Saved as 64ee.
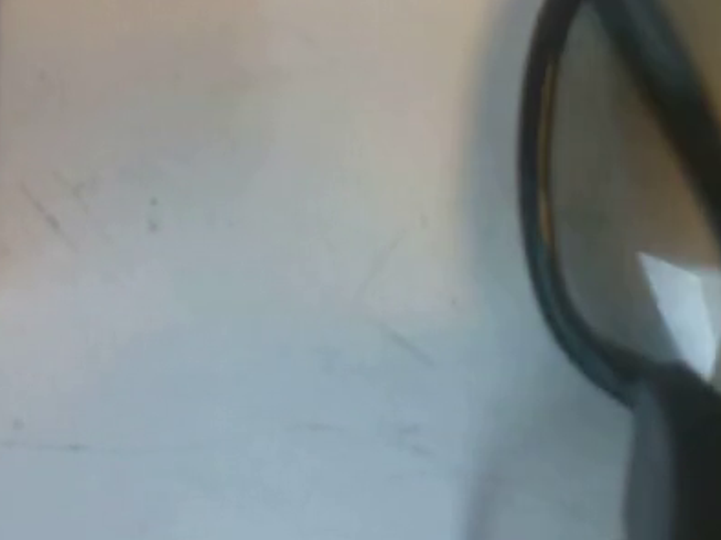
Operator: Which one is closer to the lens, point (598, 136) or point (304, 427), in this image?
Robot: point (598, 136)
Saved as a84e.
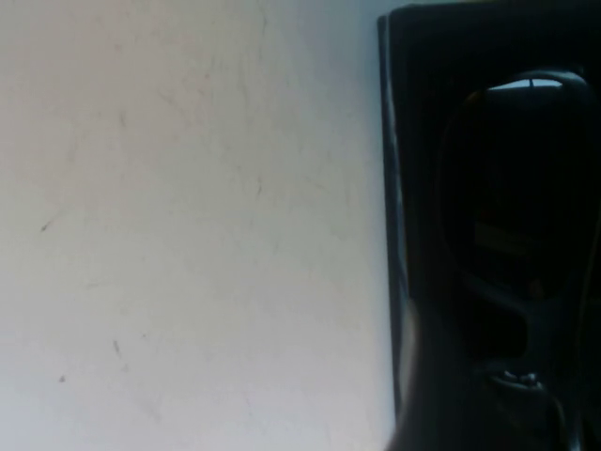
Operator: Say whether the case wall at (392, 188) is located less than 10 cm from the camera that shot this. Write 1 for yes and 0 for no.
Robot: 0
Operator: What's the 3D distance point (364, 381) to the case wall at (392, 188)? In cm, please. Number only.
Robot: 6.5
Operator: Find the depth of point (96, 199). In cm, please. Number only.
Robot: 18.8
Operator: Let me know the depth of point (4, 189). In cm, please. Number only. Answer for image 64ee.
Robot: 16.3
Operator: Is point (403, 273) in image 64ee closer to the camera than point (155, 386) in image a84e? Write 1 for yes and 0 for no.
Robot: 1
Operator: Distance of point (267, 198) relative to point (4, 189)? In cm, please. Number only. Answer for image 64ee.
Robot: 4.0
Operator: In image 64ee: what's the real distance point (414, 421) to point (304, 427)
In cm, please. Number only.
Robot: 1.7
